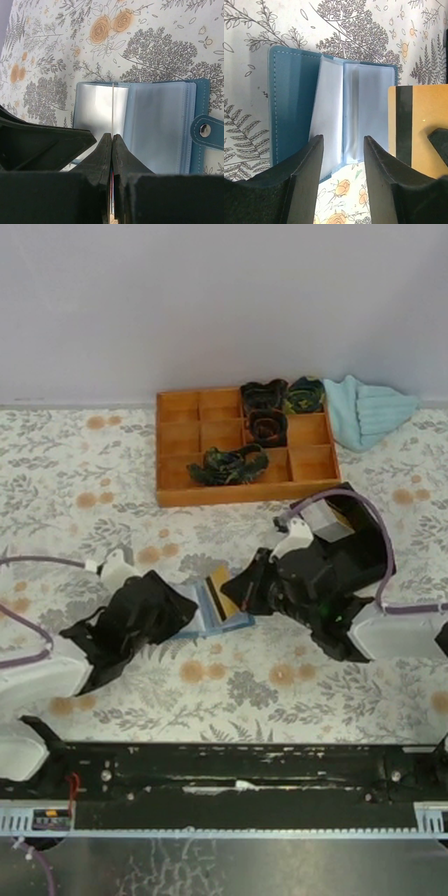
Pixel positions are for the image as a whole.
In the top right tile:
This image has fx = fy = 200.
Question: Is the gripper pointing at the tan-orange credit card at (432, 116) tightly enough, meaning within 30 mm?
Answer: No

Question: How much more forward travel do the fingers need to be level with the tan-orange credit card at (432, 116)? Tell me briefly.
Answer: Around 15 mm forward.

